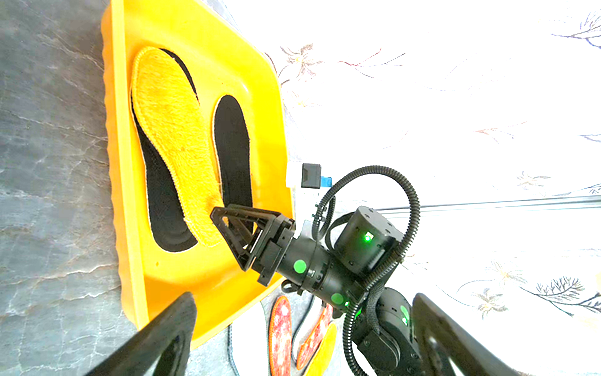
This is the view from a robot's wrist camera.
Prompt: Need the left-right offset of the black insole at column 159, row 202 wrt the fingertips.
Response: 16.8 cm to the left

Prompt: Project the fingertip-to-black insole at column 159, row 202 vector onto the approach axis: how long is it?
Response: about 14.4 cm

